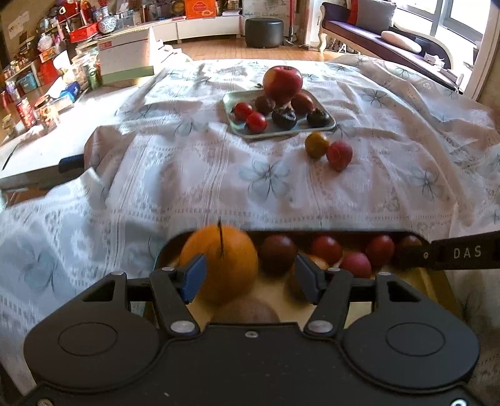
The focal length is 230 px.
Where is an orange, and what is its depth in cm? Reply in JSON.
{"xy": [233, 265], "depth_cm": 16.9}
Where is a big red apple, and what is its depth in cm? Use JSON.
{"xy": [282, 82], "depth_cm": 37.3}
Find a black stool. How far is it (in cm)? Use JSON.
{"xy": [262, 33], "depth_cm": 178.4}
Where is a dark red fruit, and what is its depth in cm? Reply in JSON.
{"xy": [325, 247], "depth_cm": 21.8}
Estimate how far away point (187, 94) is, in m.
0.484
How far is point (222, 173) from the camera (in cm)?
29.4
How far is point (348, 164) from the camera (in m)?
0.320
